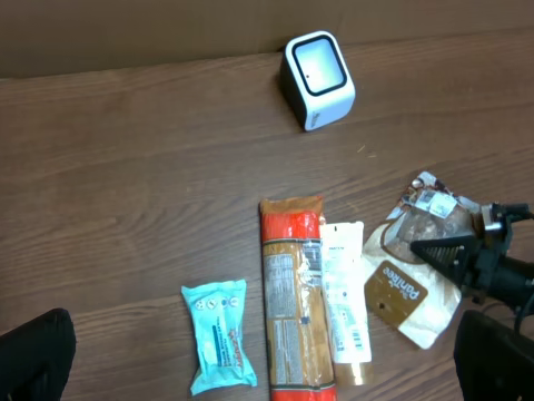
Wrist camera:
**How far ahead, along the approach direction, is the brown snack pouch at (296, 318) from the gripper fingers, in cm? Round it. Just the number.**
27

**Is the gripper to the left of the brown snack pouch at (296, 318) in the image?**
Yes.

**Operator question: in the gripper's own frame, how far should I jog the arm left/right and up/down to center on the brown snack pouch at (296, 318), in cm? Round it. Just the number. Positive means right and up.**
[5, -26]

